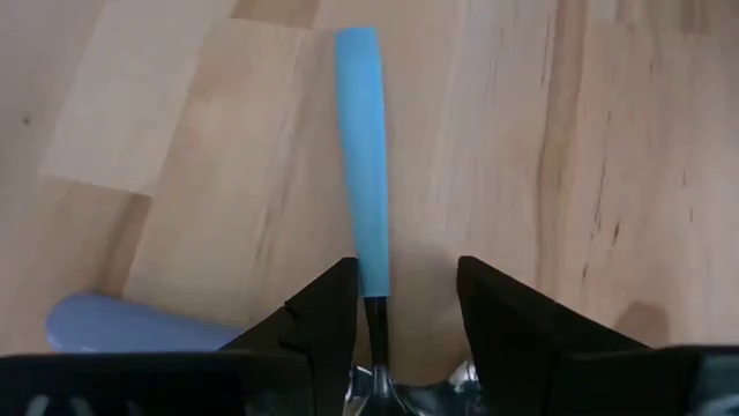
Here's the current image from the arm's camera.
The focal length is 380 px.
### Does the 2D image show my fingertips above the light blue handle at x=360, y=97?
No.

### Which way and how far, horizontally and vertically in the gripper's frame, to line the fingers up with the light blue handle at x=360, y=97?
Left: 1.5 cm, up: 4.8 cm.

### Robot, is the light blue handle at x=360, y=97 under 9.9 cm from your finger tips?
Yes.

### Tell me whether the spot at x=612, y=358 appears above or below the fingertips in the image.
Below.

